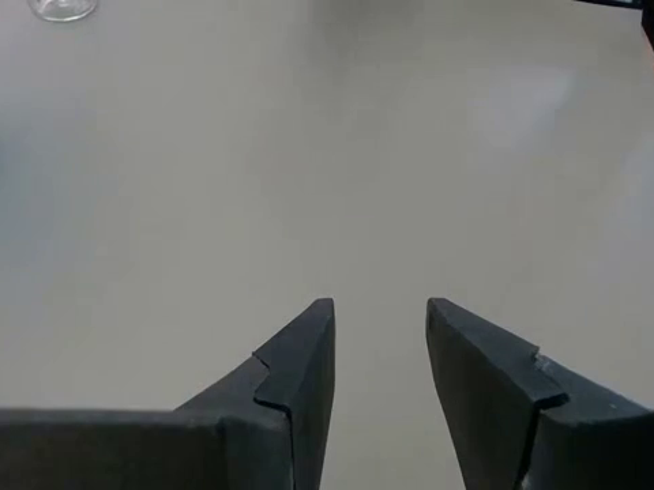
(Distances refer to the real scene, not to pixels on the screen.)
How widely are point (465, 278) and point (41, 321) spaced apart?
10.78 inches

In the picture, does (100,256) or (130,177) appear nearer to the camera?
(100,256)

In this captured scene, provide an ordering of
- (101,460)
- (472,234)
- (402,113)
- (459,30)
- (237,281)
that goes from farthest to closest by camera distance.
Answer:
(459,30)
(402,113)
(472,234)
(237,281)
(101,460)

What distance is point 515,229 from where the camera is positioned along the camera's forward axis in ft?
1.090

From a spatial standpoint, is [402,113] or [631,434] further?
[402,113]

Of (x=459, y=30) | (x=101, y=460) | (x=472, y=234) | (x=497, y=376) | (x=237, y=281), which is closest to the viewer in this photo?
(x=101, y=460)

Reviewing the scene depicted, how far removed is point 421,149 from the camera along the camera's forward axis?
0.368m

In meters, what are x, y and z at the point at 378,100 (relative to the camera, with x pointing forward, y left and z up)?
(0.394, -0.046, 0.130)

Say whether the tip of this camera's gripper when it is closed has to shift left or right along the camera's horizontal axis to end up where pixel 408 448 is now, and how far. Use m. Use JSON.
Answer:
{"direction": "right", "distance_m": 0.033}

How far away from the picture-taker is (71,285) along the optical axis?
284 millimetres

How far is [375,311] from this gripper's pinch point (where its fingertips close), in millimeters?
183

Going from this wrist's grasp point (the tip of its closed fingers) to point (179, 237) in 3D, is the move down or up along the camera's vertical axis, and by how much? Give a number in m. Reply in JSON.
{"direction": "up", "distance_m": 0.025}

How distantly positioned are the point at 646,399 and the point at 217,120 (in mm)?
369

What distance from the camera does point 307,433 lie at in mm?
70

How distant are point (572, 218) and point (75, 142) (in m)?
0.394

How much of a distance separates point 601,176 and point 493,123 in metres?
0.101

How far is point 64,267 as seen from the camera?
29.0 cm

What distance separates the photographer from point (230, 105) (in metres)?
0.378

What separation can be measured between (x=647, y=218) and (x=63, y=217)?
445 mm

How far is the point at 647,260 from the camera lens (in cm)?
32.6

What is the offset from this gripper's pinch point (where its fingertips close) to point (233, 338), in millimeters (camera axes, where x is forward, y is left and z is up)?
(164, 71, -37)

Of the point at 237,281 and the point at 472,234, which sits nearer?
the point at 237,281

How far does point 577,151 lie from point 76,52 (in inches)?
17.84

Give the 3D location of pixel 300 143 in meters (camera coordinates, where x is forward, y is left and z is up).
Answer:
(0.361, 0.021, 0.082)

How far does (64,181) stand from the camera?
1.071 feet

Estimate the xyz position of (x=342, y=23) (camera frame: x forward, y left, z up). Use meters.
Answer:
(0.448, -0.016, 0.225)

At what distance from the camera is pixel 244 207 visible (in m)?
0.324
